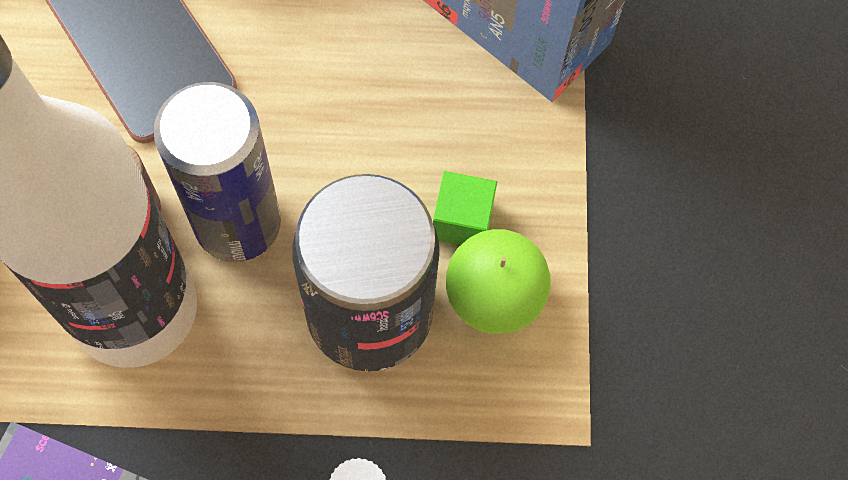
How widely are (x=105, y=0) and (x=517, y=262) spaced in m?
0.327

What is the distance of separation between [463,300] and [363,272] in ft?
0.329

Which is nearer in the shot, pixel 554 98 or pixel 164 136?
pixel 164 136

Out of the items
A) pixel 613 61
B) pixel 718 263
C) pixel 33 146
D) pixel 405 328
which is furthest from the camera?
pixel 613 61

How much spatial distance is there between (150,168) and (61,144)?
24.8 centimetres

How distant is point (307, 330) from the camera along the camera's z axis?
2.247ft

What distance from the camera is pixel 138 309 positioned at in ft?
1.957

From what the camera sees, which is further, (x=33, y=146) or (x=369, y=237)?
(x=369, y=237)

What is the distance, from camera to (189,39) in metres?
0.744

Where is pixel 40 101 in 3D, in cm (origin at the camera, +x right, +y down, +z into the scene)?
(-15.2, -5.5, 45.8)

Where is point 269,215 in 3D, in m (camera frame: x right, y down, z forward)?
(-0.089, -0.014, 0.665)

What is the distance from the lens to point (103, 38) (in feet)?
2.437

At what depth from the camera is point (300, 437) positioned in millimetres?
664

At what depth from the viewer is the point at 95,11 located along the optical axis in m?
0.750

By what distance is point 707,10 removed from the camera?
774 mm

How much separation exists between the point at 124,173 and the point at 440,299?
241mm

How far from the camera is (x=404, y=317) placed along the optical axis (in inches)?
23.33
